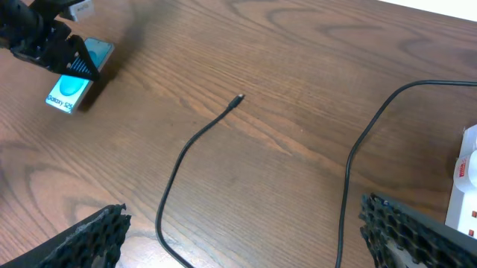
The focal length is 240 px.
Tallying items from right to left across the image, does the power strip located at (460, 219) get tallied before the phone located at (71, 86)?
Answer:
yes
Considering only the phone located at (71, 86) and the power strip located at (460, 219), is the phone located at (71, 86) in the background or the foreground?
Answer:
the background
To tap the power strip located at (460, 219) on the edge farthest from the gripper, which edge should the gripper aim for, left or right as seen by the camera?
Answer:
right
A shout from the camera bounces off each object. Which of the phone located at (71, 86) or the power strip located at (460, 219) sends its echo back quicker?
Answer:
the power strip
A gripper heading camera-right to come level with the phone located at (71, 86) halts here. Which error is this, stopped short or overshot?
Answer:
overshot
